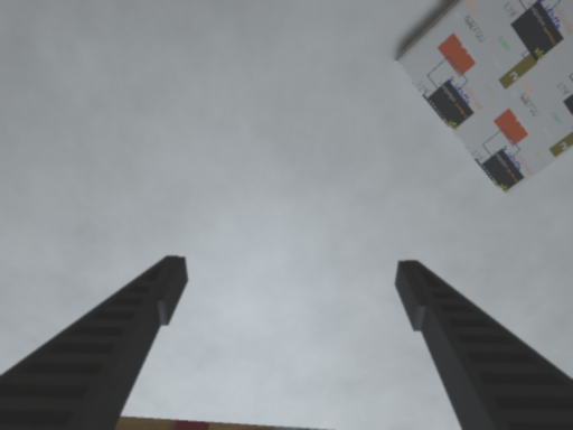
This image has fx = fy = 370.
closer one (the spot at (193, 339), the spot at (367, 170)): The spot at (367, 170)
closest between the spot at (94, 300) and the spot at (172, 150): The spot at (172, 150)
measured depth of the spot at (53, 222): 306 mm
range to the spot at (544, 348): 343 mm
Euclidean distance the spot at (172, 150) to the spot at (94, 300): 167 mm
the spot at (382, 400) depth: 379 mm
